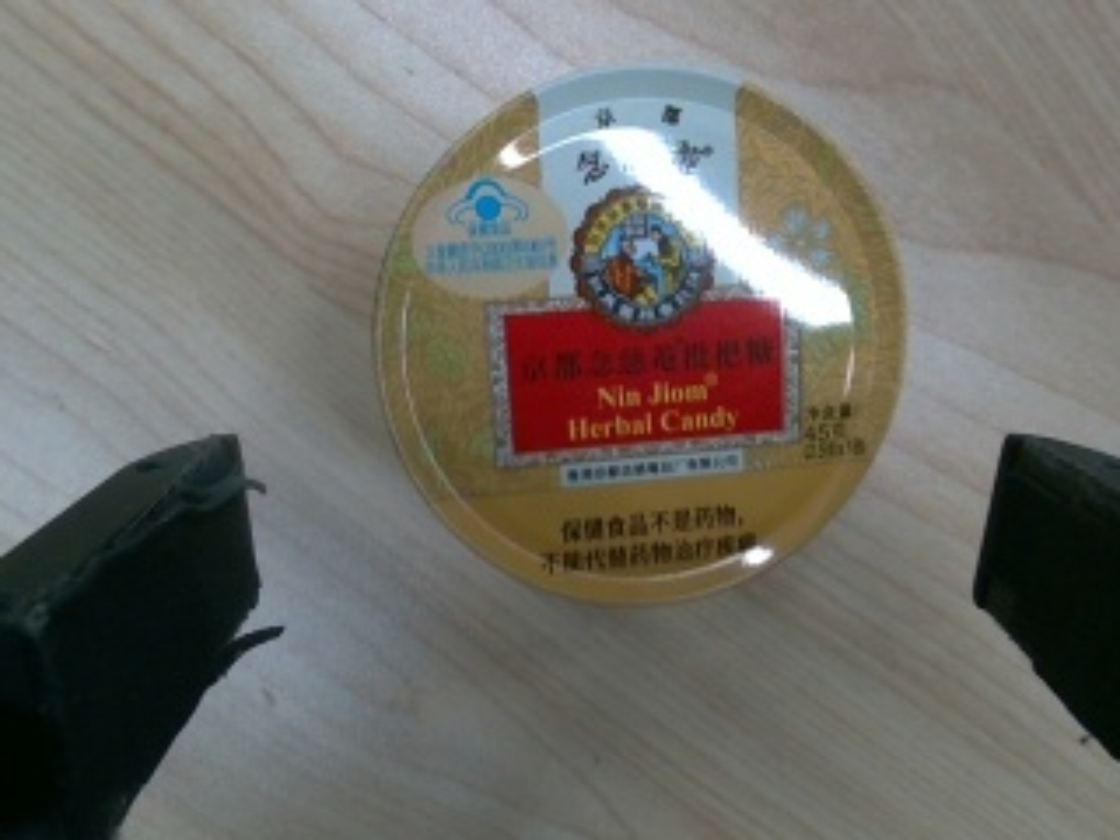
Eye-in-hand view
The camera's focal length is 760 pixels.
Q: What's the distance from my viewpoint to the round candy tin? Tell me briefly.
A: The camera is separated from the round candy tin by 9.5 cm.
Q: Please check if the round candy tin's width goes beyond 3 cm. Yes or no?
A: Yes
